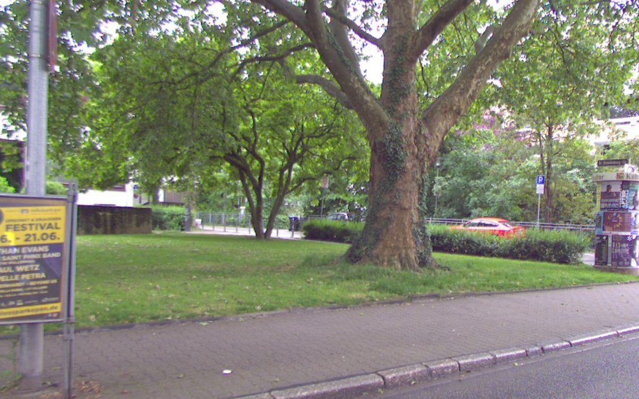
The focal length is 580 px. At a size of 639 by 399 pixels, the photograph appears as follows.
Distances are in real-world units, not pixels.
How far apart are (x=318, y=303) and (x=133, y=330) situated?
111 inches

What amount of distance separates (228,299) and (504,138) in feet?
96.1

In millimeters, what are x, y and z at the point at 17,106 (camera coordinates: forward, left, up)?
(14809, 7072, 2087)

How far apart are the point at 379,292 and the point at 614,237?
9.25 meters

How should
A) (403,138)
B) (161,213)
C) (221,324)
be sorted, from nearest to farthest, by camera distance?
(221,324)
(403,138)
(161,213)

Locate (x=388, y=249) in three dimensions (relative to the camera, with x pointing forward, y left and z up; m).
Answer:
(12.03, -1.44, -1.00)

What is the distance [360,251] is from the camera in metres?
12.1

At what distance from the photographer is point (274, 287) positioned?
9.76 m

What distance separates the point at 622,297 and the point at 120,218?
22.0 m

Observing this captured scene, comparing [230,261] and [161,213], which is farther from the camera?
[161,213]

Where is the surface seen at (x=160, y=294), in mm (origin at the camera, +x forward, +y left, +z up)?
(8710, 2294, -1338)

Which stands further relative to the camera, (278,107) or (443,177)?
(443,177)

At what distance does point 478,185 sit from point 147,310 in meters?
29.2

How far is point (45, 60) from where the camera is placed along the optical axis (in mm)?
4902

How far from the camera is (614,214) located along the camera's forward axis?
611 inches

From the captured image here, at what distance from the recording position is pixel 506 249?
70.1 feet

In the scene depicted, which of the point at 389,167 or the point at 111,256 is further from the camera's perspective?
the point at 111,256

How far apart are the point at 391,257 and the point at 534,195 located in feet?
76.1

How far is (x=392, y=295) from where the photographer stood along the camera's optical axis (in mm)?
9660

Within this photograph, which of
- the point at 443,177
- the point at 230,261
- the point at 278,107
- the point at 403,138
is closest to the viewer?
the point at 403,138

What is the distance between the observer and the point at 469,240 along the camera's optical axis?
2266 centimetres

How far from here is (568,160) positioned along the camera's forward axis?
33315 millimetres

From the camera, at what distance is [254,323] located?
7.61 metres
